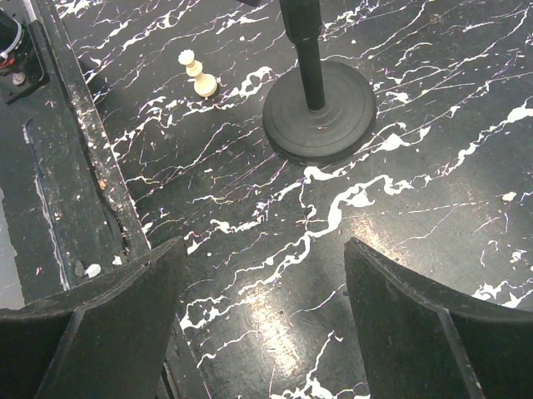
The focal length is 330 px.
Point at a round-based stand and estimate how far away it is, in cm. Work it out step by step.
Location: (321, 137)
Endpoints: (264, 127), (375, 101)
Span in pixels = √((375 − 264)² + (127 − 101)²) = 114 px
Real span ≈ 10.8 cm
Depth = focal length × real span / span in pixels = 330 × 10.8 / 114 = 31.3 cm
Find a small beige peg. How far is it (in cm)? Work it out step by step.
Location: (206, 85)
Endpoints: (185, 49), (211, 95)
Span in pixels = √((211 − 185)² + (95 − 49)²) = 53 px
Real span ≈ 5.5 cm
Depth = focal length × real span / span in pixels = 330 × 5.5 / 53 = 34.2 cm
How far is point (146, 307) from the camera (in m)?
0.101
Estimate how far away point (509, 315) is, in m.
0.063
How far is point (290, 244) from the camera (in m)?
0.296
